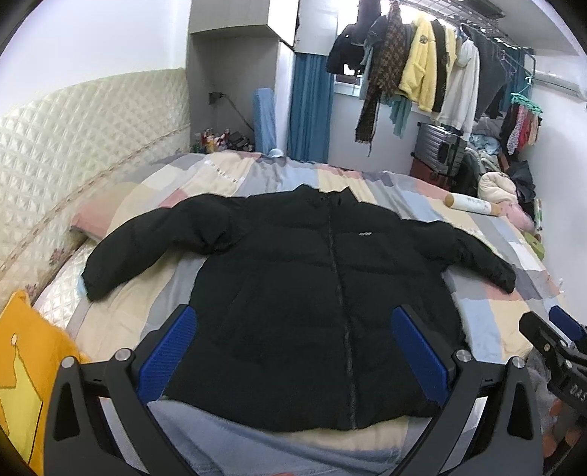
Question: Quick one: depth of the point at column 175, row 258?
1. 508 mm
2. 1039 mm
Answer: 1

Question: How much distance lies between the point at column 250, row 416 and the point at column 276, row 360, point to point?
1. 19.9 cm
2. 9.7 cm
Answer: 2

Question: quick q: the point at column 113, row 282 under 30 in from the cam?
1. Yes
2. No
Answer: 1

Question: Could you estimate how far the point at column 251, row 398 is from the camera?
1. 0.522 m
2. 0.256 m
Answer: 2

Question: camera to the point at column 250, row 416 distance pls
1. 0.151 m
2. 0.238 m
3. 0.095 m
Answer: 2

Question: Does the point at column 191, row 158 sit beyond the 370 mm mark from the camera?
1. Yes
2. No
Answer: 1

